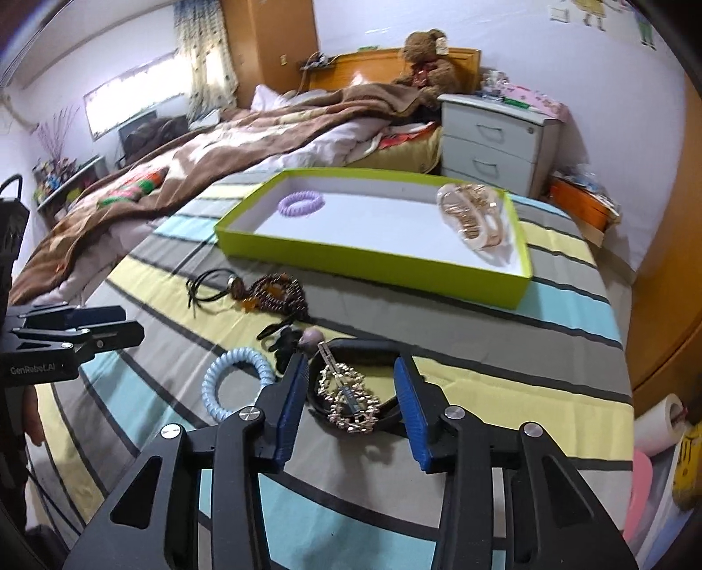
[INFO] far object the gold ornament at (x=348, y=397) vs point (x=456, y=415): The gold ornament at (x=348, y=397)
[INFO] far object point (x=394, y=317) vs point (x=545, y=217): Point (x=545, y=217)
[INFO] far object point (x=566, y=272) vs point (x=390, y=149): Point (x=390, y=149)
